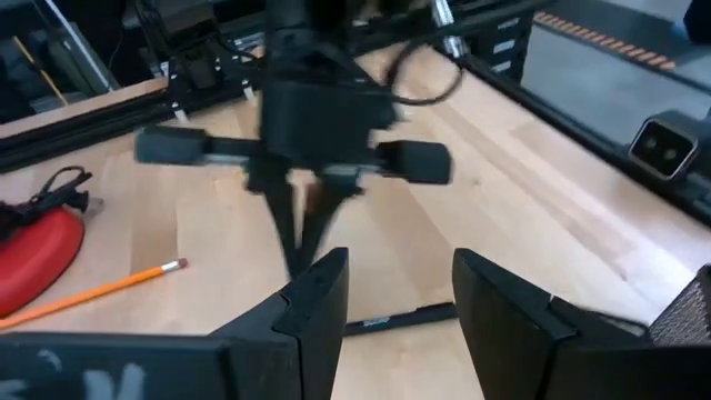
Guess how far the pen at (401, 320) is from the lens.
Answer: The distance from the camera to the pen at (401, 320) is 10.5 inches.
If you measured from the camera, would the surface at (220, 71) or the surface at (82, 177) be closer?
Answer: Between the surface at (220, 71) and the surface at (82, 177), the one that comes first in depth is the surface at (82, 177).
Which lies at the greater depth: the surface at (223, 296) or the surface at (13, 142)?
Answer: In this photo, of the surface at (223, 296) and the surface at (13, 142), the more distant one is the surface at (13, 142).
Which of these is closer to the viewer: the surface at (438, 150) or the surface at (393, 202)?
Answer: Of the surface at (438, 150) and the surface at (393, 202), the lower depth value goes to the surface at (438, 150).
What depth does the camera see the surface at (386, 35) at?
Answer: The range from the camera to the surface at (386, 35) is 24.2 inches.
